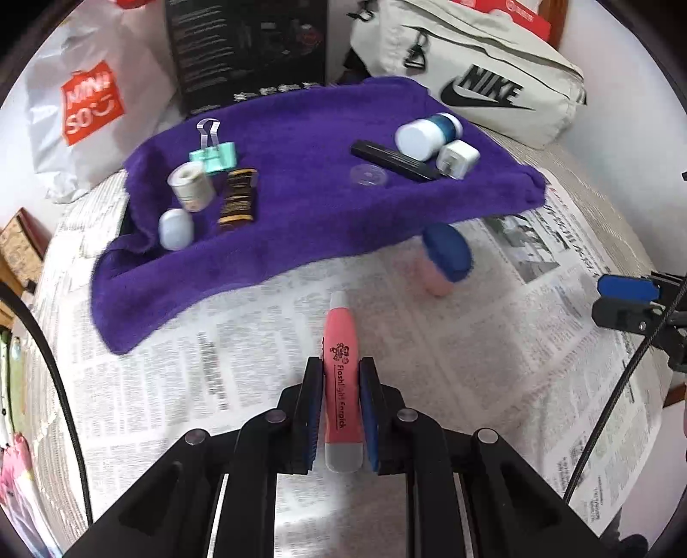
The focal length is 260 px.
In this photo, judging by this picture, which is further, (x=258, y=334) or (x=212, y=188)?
(x=212, y=188)

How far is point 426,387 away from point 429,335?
1.19 inches

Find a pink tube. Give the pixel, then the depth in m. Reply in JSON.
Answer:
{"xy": [341, 377], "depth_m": 0.112}

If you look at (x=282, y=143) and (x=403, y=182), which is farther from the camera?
(x=282, y=143)

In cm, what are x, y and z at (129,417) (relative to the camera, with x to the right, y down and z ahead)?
(-12.8, 7.2, 11.0)

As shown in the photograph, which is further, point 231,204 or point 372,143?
point 372,143

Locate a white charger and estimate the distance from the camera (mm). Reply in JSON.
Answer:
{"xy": [457, 158], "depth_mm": 187}

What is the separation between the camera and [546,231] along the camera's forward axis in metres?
0.19

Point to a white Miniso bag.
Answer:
(86, 107)

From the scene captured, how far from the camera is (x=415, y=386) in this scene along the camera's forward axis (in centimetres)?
12.8

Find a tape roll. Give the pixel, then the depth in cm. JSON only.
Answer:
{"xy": [190, 186], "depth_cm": 15.7}

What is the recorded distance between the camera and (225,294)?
0.497 feet

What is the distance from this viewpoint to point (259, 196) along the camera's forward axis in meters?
0.18

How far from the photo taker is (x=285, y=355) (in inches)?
5.34

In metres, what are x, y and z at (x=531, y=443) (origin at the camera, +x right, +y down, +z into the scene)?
(0.112, 0.085, 0.106)

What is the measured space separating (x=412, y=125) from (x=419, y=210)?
0.330ft

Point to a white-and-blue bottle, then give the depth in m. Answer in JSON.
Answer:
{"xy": [427, 133], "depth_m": 0.185}

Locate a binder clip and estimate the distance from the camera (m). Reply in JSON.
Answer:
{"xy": [212, 152], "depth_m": 0.190}

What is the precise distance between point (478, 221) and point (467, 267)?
9.1cm

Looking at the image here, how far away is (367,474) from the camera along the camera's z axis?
4.12 inches

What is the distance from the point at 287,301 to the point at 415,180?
0.14 meters

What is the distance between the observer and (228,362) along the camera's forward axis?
132 millimetres

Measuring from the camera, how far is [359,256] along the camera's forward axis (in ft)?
0.55
